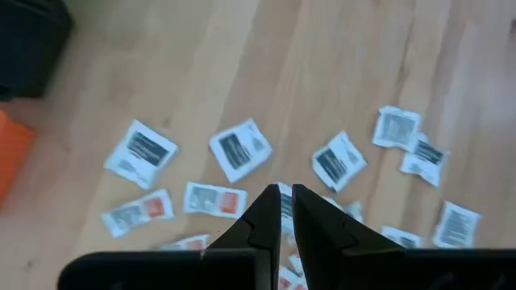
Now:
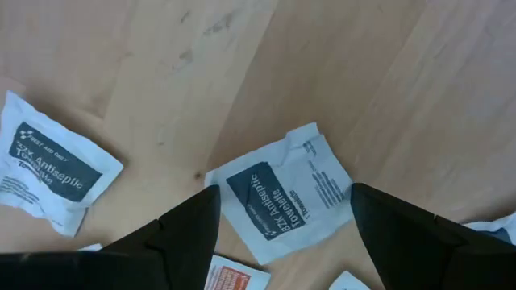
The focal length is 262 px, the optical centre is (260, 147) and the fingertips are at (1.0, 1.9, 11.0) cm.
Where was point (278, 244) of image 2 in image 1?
[239, 171]
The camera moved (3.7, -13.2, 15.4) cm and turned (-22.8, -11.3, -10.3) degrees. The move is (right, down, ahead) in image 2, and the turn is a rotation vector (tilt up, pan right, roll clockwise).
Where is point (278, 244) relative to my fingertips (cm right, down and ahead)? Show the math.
In image 1: (239, 171)
Lens distortion: small
With the camera's turn undone = (239, 171) rotated by (22.8, 11.3, 10.3) degrees = (297, 65)
Disparity in y = 65 − 244 = -179 px
Pixels from centre = 65 − 147 = -82 px
Depth = (focal length × move down − pixels from centre × move ahead) ÷ disparity = (262 × (-13.2) − (-82) × 15.4) ÷ (-179) = (-3458.4 − (-1262.8)) ÷ (-179) = -2195.6 ÷ (-179) = 12.3 cm
Right of the camera = (x − centre x) × depth ÷ focal length = (278 − 260) × 12.3 ÷ 262 = 0.8 cm
Down from the camera = (y − centre y) × depth ÷ focal length = (244 − 147) × 12.3 ÷ 262 = 4.6 cm
From the fingertips = (right, down, depth) − fingertips = (0.8, 4.6, 12.3) − (1.0, 1.9, 11.0) = (-0.2, 2.7, 1.3) cm
Is that point where the fingertips would close? no
